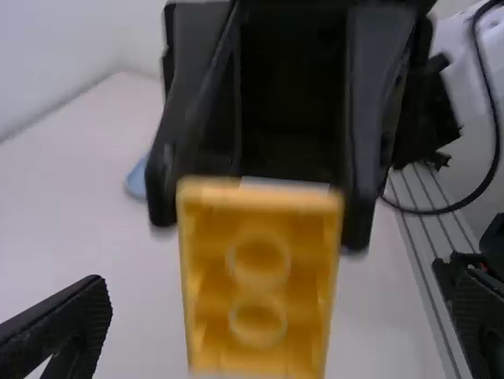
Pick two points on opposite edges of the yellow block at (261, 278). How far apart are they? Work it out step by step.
Actual size: about 3.2 cm
Edges: (182, 274), (334, 282)
Size in the image = sqrt((334 - 182)^2 + (282 - 274)^2) = 152 px
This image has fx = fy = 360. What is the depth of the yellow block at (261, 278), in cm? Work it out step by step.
Distance from the camera = focal length * actual size / size in the image = 360 * 3.2 / 152 = 7.6 cm
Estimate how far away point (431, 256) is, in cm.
58.7
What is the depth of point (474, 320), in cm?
8.7
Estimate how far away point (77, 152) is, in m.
0.569
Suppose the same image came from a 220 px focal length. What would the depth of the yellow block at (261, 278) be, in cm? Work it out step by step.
Distance from the camera = focal length * actual size / size in the image = 220 * 3.2 / 152 = 4.6 cm
